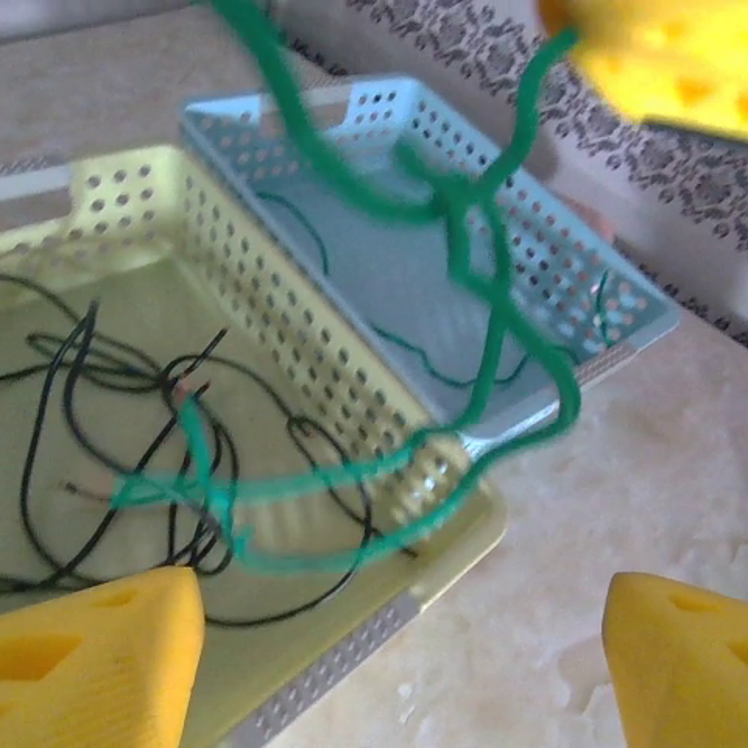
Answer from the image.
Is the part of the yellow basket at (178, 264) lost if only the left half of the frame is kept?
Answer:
no
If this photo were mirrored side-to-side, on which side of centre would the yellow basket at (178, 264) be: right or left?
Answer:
right
